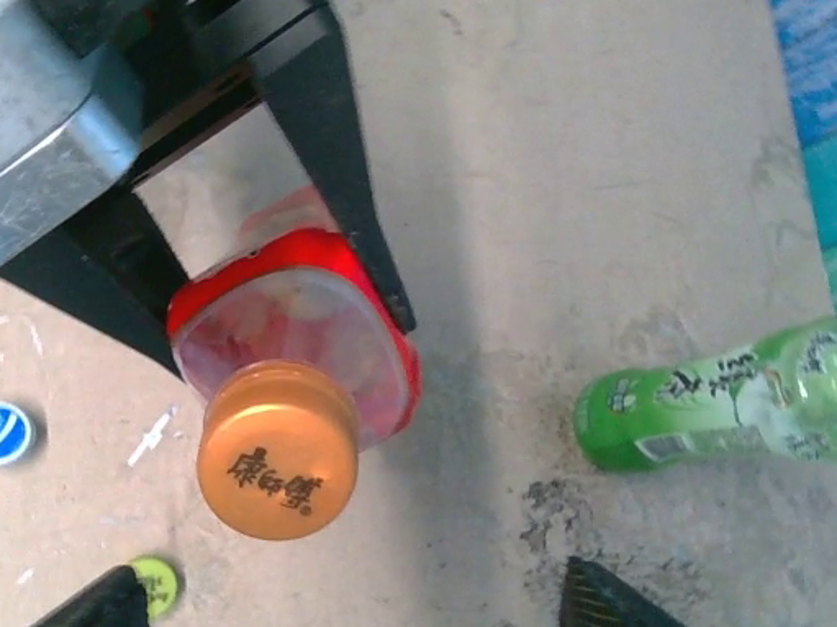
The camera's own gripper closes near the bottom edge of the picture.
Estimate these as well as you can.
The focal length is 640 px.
Distance of the green bottle from the gripper fingertips?
A) 83.1 centimetres B) 47.8 centimetres C) 27.5 centimetres
C

In its own camera frame, must the tool tip rise or drop to point straight at the orange cap?
A) down B) up
B

side-to-side offset of the orange cap from fingertips
[centimeters]
Left by 1.3 centimetres.

Please estimate how far the orange cap lies ahead of the gripper tips along its pointing axis.
A) 4.2 centimetres B) 2.5 centimetres
B

